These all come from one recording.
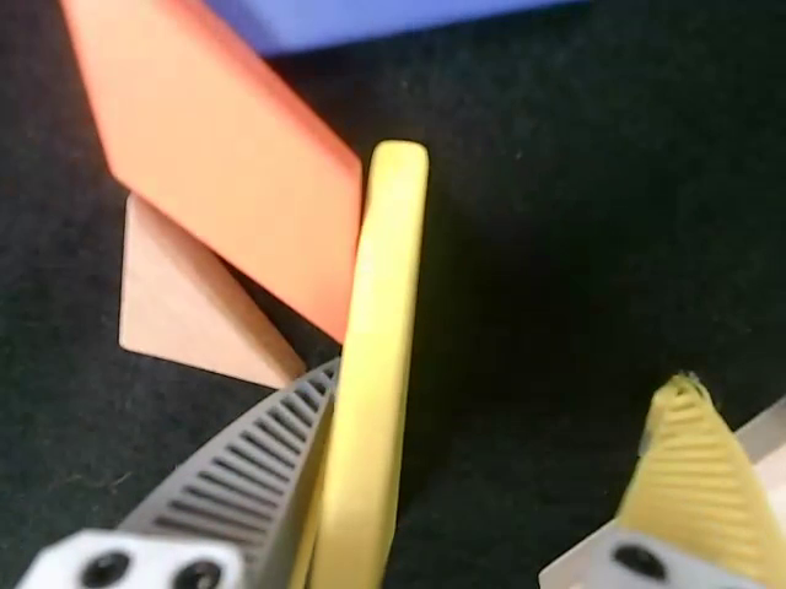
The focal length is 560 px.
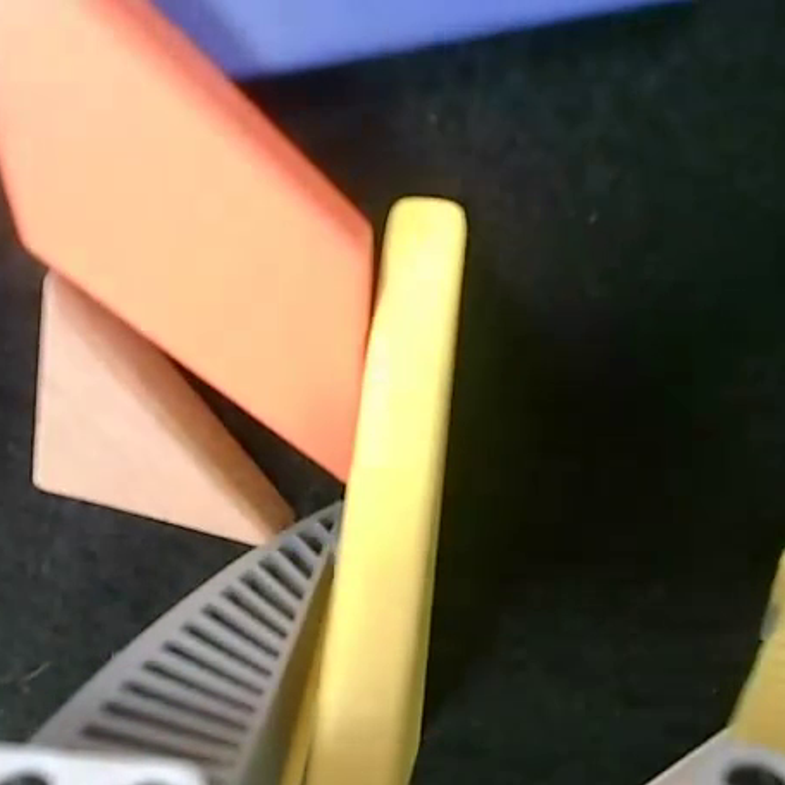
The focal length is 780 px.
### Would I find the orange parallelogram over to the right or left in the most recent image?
left

